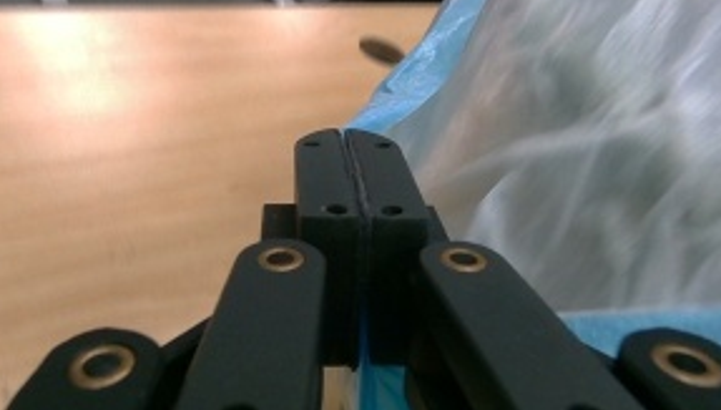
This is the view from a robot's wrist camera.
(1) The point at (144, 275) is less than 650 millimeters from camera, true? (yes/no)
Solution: yes
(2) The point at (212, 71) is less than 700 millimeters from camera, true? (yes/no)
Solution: yes
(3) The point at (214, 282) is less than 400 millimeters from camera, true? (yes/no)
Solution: yes
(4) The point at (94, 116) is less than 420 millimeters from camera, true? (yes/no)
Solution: yes
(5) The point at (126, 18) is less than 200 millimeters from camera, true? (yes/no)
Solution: no
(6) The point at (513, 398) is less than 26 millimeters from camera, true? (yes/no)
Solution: no
